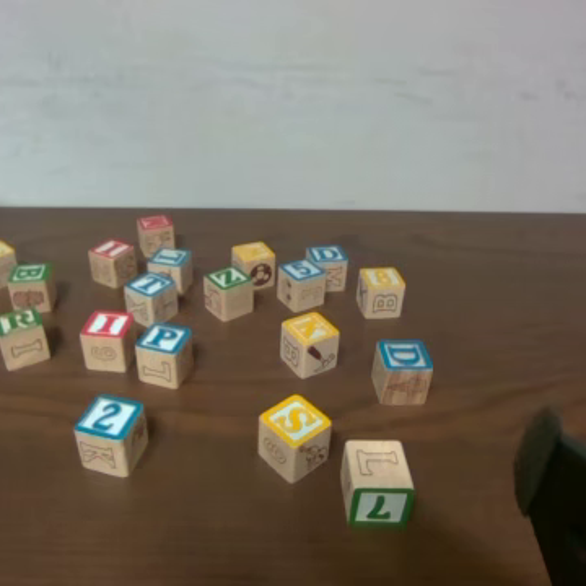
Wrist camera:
(1) Suppose a haze effect is added that grows stronger toward the top of the picture; which of the red-lettered cube at x=108, y=334 or the green-faced cube at x=378, y=494 looks hazier?
Solution: the red-lettered cube
(2) Suppose the robot is aiming for the yellow-faced cube at x=292, y=424 but is positioned above the red-lettered cube at x=108, y=334 by mistake. To fix this, should it move left or right?
Solution: right
(3) On the horizontal interval spanning the centers of the red-lettered cube at x=108, y=334 and the green-faced cube at x=378, y=494, which end, left or right, is the red-lettered cube at x=108, y=334 at?
Solution: left
(4) If you scatter-plot the objects' pixel coordinates on matplotlib's default y-up axes without inverting them, which of the yellow-faced cube at x=292, y=424 or the red-lettered cube at x=108, y=334 is plotted lower?
Solution: the red-lettered cube
